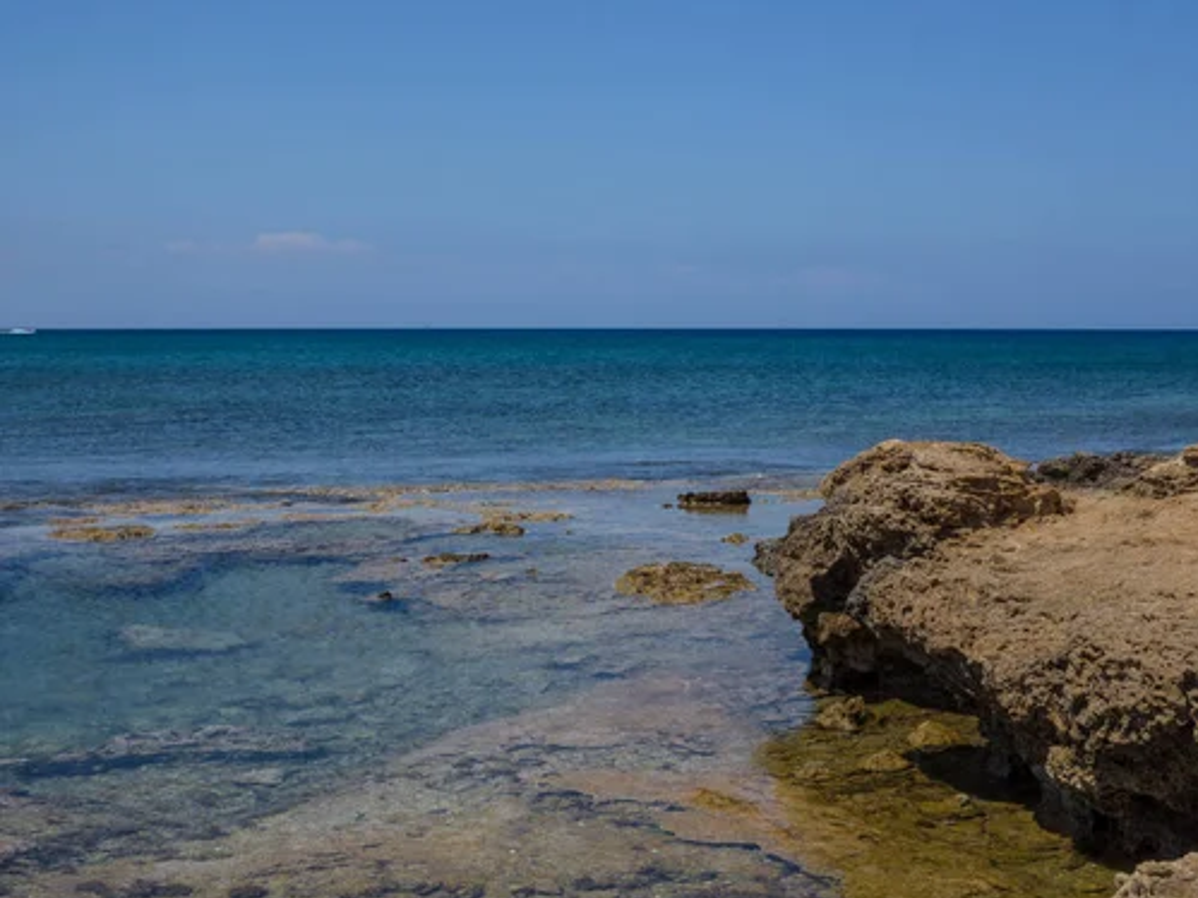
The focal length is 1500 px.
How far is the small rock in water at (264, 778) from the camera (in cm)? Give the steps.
Opposite edges: (238, 777), (285, 777)
True size ≈ 36.1 cm
Size in pixels = 285 − 238 = 47 px
Depth = focal length × true size / size in pixels = 1500 × 36.1 / 47 = 1152.1 cm
